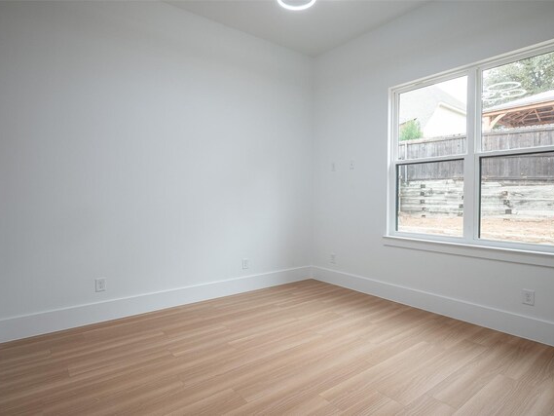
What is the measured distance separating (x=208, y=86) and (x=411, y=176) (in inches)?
99.5

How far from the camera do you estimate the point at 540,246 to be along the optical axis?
270cm

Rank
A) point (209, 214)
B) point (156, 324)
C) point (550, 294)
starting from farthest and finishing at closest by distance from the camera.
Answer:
point (209, 214), point (156, 324), point (550, 294)

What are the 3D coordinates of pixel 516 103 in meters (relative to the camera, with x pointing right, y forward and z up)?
(2.12, 2.86, 0.92)

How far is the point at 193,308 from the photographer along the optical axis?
354 centimetres

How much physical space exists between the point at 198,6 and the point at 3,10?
167 cm

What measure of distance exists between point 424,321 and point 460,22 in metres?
2.87

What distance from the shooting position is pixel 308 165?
4786 mm

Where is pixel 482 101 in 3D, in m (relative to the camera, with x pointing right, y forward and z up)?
(1.95, 3.07, 1.00)

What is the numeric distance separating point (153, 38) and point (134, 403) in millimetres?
3249

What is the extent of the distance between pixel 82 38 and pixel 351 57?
2986mm

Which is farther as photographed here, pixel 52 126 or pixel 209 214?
pixel 209 214

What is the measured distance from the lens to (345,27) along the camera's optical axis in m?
3.90

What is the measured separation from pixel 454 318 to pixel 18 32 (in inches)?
181

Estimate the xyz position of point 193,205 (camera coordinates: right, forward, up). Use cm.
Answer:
(-93, 371, 3)

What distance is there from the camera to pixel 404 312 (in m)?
3.37

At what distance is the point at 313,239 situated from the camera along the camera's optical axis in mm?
4826

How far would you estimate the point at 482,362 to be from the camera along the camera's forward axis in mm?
2316

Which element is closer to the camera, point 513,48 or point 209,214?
point 513,48

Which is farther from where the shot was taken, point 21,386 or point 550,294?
point 550,294

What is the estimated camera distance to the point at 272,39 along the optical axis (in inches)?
167

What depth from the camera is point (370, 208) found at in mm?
4000

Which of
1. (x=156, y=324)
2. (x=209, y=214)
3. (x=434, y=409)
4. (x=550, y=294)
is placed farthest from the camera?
(x=209, y=214)
